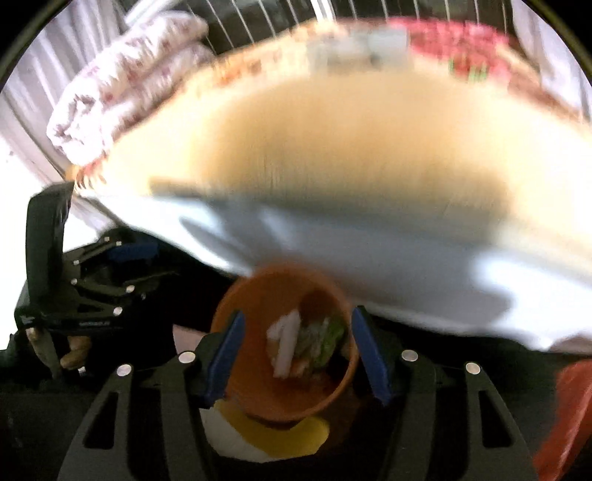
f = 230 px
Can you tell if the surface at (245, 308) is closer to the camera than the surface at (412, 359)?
No
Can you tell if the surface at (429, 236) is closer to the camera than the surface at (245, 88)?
Yes
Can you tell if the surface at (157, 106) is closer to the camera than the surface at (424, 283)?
No
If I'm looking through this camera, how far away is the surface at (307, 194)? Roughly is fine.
153mm
